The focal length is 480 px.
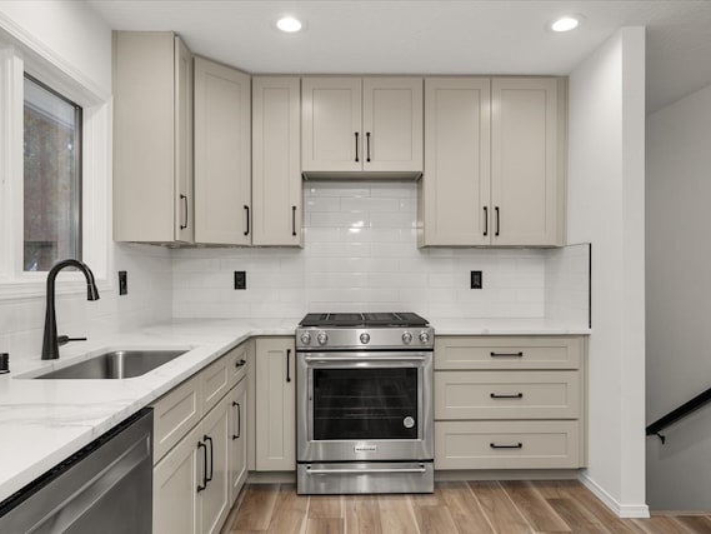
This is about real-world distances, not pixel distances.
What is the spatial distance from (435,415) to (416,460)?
0.27 meters

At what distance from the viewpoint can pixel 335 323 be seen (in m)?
2.73

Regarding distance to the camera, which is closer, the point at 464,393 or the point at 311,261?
the point at 464,393

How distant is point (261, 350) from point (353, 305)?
828 millimetres

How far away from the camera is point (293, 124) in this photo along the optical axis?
2.99 metres

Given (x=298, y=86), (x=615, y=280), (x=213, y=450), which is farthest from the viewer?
(x=298, y=86)

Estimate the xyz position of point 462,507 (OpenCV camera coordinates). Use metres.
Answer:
(0.56, 1.25, 2.53)

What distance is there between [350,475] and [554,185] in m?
2.13

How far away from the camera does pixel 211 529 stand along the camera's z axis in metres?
1.98

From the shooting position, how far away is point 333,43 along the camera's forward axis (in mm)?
2608

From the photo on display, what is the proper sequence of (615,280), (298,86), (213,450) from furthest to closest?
(298,86), (615,280), (213,450)

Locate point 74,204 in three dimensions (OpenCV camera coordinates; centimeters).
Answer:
(-137, -31, 236)

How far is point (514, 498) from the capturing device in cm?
263

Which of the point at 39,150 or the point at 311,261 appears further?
the point at 311,261

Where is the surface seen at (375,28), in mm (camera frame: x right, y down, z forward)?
(101, -1205, 2448)

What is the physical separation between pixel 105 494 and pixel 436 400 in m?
1.96

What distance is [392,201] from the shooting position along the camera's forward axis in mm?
3352

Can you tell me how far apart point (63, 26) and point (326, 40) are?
1.23 m

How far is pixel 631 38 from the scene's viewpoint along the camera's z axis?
95.9 inches

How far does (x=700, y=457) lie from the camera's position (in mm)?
3196

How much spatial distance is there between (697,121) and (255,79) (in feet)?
9.66

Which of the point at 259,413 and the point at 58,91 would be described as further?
the point at 259,413

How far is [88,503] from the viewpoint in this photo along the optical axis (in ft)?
3.38
